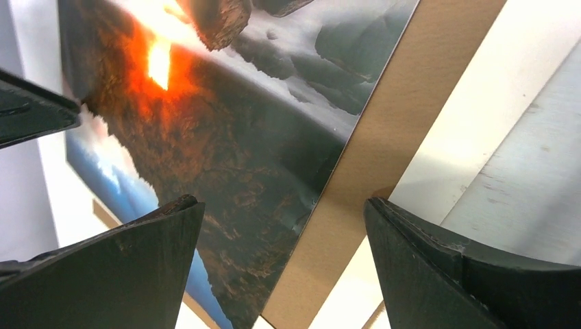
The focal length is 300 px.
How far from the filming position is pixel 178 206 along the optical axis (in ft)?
0.403

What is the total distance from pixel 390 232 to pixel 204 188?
0.150 m

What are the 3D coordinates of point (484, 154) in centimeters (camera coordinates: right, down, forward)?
(7.9, -0.4, 11.8)

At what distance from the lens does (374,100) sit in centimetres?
13.7

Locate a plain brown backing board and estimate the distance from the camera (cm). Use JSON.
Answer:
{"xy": [390, 123], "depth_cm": 13.6}

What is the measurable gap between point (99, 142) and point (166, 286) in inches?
9.99

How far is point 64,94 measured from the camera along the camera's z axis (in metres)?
0.319

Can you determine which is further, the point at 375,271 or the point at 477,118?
the point at 375,271

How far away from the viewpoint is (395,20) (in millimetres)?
123

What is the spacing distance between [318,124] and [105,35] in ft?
0.686

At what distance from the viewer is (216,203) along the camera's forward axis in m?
0.221

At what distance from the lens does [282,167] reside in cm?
17.7

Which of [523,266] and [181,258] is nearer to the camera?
[523,266]

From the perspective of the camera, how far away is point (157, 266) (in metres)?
0.100

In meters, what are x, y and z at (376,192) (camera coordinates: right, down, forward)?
(0.044, 0.014, 0.148)

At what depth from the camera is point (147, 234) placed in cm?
9.4

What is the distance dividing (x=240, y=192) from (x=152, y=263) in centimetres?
10.9

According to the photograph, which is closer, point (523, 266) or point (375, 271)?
point (523, 266)
